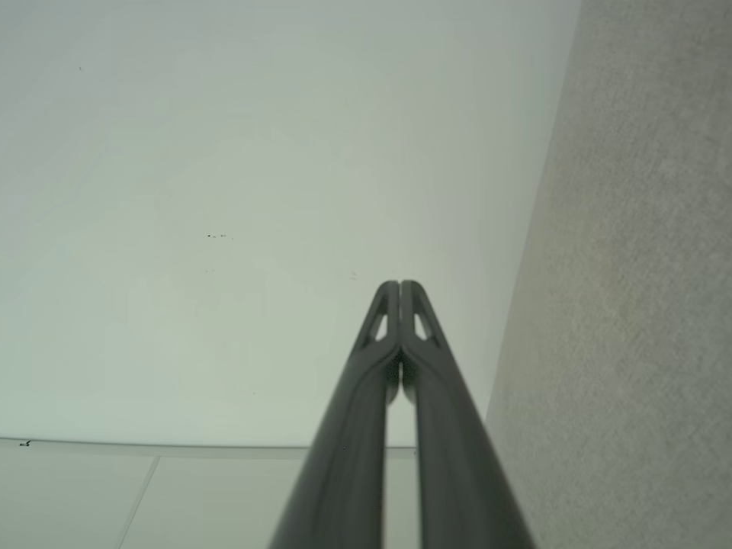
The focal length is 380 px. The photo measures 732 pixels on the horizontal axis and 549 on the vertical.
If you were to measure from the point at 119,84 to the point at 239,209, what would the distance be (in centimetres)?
24.0

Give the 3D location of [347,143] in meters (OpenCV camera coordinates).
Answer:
(-0.028, -0.207, 0.587)

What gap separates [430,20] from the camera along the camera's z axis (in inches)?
18.92

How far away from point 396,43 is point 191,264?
0.494m

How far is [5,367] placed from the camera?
836mm

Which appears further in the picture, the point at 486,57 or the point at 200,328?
the point at 200,328

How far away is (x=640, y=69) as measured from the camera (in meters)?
0.188

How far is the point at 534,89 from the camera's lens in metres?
0.513

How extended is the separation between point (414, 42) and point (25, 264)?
776 mm

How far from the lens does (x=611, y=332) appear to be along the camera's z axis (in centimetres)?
21.7

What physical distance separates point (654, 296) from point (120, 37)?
0.686 m

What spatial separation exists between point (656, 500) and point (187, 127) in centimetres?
68.3

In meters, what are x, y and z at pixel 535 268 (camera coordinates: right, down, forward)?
(0.170, -0.007, 0.359)

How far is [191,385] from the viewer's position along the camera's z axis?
2.758 feet

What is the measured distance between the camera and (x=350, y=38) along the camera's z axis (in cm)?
50.5

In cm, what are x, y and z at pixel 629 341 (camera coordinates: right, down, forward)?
(15.1, 3.9, 19.9)

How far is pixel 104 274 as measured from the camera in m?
0.703

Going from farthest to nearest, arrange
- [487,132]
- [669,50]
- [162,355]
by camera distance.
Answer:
[162,355] → [487,132] → [669,50]

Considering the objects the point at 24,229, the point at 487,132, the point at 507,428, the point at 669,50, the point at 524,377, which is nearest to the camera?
the point at 669,50

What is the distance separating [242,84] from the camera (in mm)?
555

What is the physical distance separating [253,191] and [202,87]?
16.4 centimetres

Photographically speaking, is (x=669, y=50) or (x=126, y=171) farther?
(x=126, y=171)
